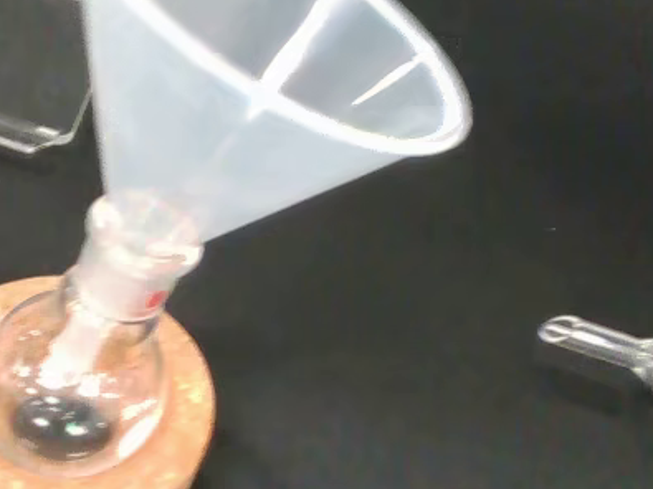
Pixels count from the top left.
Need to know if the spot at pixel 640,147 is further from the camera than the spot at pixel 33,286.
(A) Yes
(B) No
(A)
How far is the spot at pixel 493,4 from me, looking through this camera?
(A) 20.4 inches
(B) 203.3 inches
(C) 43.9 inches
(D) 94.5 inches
(A)
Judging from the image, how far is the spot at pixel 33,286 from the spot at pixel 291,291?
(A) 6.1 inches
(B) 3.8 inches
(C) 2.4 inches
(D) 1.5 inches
(B)
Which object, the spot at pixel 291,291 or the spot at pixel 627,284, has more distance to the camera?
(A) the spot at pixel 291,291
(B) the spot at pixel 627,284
(B)
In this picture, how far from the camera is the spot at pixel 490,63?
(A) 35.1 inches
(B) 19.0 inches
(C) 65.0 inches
(B)
